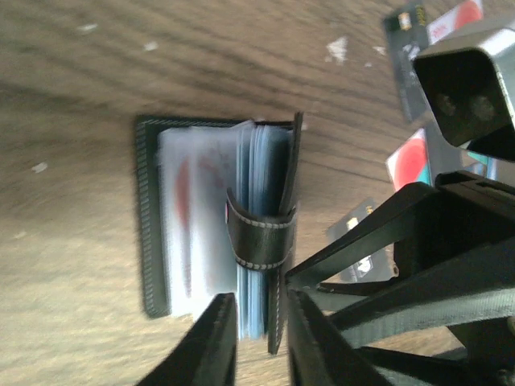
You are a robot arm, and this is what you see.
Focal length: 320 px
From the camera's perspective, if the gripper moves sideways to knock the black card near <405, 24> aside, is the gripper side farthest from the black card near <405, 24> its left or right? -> left
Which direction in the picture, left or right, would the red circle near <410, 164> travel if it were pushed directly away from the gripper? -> right
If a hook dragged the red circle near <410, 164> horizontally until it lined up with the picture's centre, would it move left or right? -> left
